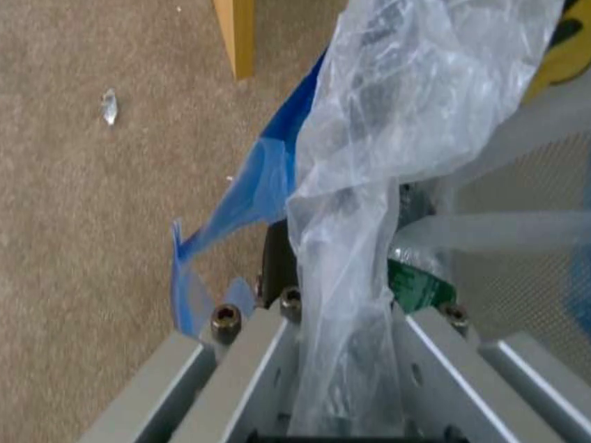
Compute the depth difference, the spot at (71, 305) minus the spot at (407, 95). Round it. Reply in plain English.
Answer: About 27 cm.
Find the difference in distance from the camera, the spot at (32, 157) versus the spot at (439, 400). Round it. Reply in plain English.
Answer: 33 cm, approximately.
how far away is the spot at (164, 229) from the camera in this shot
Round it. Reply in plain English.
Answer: 41 cm.
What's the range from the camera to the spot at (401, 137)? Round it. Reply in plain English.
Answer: Close to 11 cm.
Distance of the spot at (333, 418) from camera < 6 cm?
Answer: nope
